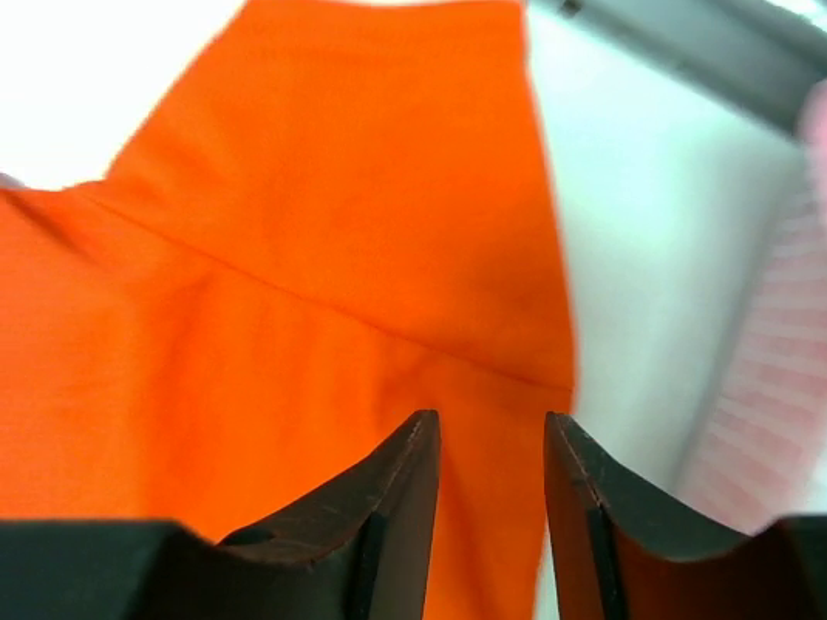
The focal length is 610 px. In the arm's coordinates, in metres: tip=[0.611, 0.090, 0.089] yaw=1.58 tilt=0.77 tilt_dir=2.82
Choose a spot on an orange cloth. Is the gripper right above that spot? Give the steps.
Orange cloth: at (314, 255)
Spot straight below the gripper: (429, 366)
Error right in the picture ≈ -0.039 m
Error up in the picture ≈ 0.040 m
Picture right, in the arm's axes = (cos(yaw), sin(yaw)) = (cos(1.58), sin(1.58)) = (-0.009, 1.000)
Picture up, in the arm's axes = (-sin(yaw), cos(yaw)) = (-1.000, -0.009)
Move = error right × picture right + error up × picture up = -0.039 × (-0.009, 1.000) + 0.040 × (-1.000, -0.009) = (-0.040, -0.039) m
New position = tip + move = (0.611, 0.090) + (-0.040, -0.039) = (0.571, 0.051) m
Distance to move = √((-0.040)² + (-0.039)²) = 0.056 m
Lined up (within 0.02 m)? 0.056 ≥ 0.02, so no
